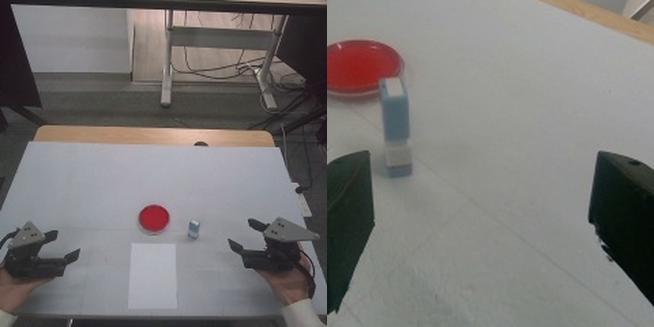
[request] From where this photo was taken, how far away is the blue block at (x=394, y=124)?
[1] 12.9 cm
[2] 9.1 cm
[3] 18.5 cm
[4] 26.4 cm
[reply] 3
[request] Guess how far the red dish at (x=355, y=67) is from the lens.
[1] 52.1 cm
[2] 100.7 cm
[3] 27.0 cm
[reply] 3
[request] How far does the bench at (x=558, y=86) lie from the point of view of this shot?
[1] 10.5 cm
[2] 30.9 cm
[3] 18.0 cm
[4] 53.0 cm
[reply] 2
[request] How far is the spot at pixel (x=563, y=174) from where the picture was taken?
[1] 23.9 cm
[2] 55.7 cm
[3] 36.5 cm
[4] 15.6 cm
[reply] 1
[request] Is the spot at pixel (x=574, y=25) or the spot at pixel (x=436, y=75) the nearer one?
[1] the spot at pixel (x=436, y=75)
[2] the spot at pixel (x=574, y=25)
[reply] 1
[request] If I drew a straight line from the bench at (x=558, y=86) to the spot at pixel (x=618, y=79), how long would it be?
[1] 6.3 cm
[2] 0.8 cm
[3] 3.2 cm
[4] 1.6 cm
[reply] 1
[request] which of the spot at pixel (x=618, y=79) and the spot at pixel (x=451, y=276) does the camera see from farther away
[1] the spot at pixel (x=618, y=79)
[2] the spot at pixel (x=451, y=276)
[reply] 1
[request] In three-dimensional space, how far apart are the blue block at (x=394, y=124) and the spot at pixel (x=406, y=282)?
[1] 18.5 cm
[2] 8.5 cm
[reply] 2
